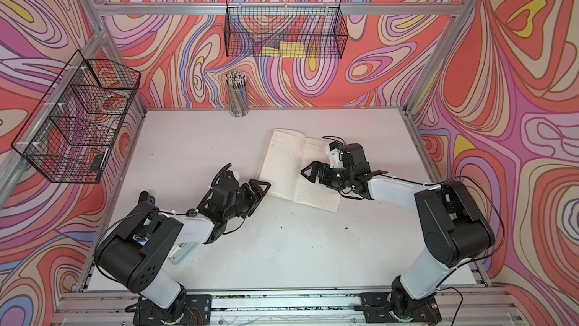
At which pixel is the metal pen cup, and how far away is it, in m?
(237, 85), 1.077 m
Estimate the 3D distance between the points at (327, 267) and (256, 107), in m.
0.710
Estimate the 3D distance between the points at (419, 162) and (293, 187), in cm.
50.4
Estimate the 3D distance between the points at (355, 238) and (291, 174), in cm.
28.3
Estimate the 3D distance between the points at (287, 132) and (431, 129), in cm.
57.8
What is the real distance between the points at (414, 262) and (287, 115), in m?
0.748
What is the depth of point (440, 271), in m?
0.532
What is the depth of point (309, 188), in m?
0.954
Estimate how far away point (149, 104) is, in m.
1.235
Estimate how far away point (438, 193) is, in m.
0.536
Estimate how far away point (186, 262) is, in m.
0.831
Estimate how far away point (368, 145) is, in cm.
110.6
